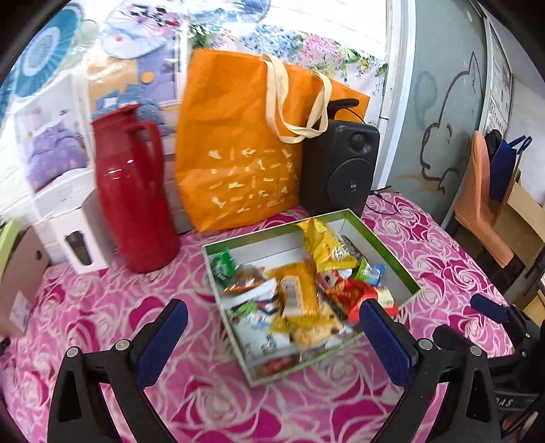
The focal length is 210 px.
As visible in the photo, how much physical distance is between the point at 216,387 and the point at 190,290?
0.162 meters

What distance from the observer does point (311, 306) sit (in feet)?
0.728

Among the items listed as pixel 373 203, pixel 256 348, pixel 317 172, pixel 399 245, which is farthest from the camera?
pixel 373 203

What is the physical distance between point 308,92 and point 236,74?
16.4cm

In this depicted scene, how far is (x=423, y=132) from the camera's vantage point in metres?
0.526

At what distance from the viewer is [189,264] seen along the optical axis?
1.186 feet

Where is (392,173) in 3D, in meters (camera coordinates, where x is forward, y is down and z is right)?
(0.604, -0.223, 0.404)

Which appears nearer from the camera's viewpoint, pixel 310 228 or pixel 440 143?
pixel 310 228

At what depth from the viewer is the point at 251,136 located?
333mm

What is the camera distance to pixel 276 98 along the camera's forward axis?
28.2cm

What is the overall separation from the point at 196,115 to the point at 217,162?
0.322 feet

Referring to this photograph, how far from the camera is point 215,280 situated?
0.296 meters

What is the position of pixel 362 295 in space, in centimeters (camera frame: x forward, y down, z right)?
(22.7, 6.7, 10.6)

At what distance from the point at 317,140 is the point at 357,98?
0.168 meters

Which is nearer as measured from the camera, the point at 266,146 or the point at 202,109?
the point at 202,109

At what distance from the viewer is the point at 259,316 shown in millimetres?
237

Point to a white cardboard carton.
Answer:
(80, 232)

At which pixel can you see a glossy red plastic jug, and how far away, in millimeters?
[131, 191], 273 millimeters

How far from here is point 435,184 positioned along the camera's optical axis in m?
0.756
